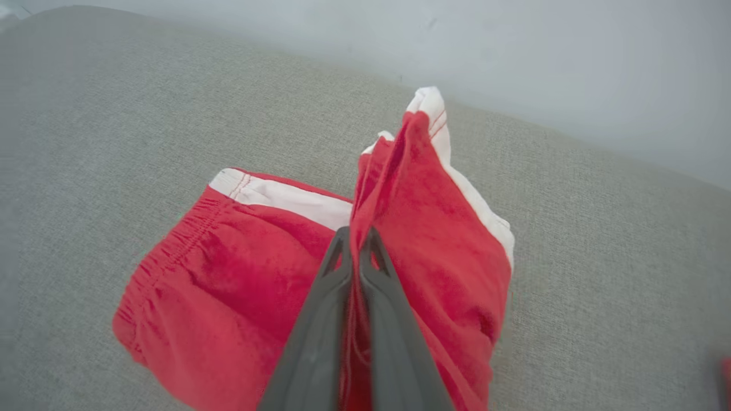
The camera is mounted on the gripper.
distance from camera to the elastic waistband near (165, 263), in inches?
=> 5.9
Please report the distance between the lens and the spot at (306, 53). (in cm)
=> 46.9
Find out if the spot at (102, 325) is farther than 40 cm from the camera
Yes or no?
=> No
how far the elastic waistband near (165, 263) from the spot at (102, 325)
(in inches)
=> 3.3
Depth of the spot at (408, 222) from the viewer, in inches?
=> 5.5
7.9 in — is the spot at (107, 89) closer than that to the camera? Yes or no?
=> No
